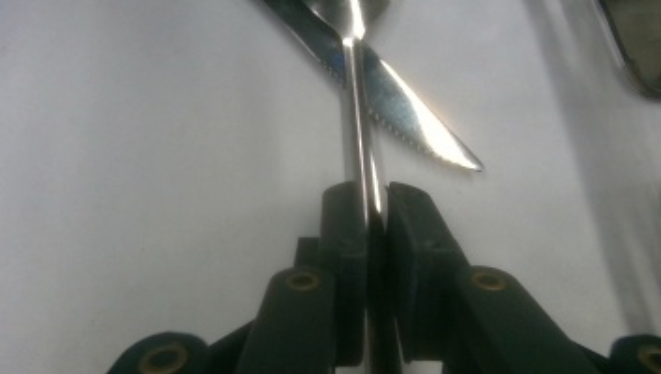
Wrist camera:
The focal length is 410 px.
estimated depth of the point at (55, 298):
4 in
the steel spoon at (358, 86) camera distance:
5 in
the wooden-handled knife at (409, 122) z-depth:
5 in
the wooden-handled knife at (409, 122)–the point at (103, 217) distance:
4 in
the point at (276, 133) distance from viewpoint:
5 in
